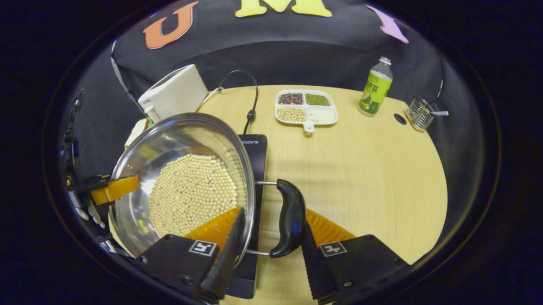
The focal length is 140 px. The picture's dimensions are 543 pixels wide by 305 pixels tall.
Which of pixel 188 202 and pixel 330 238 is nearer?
pixel 330 238

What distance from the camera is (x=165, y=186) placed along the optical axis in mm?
192

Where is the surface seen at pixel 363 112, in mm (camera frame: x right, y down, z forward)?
(261, -132, 327)

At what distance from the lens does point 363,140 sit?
0.282 meters

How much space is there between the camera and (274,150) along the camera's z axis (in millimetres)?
291

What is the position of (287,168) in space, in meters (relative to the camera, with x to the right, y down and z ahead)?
(0.030, 0.034, 0.266)

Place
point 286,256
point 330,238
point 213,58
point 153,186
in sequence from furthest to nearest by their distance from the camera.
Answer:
point 213,58, point 153,186, point 286,256, point 330,238

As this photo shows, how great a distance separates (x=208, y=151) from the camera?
0.690ft

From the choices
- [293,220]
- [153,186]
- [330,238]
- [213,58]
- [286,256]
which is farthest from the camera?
[213,58]

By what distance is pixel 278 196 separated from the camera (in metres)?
0.233

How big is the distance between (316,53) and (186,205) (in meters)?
0.625

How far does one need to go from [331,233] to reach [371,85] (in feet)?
1.209

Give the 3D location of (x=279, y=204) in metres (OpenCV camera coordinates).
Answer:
(0.014, 0.100, 0.224)

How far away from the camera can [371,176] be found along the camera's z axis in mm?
231

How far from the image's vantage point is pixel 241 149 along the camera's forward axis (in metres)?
0.143

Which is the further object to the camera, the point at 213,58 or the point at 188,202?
the point at 213,58

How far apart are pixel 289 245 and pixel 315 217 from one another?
38mm

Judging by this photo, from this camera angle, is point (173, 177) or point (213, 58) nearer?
point (173, 177)

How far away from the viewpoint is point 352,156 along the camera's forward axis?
0.863 feet

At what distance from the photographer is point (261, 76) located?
480 millimetres

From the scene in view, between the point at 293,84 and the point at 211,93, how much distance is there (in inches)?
12.86

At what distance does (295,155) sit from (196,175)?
18.9cm

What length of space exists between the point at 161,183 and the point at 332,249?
0.274 m
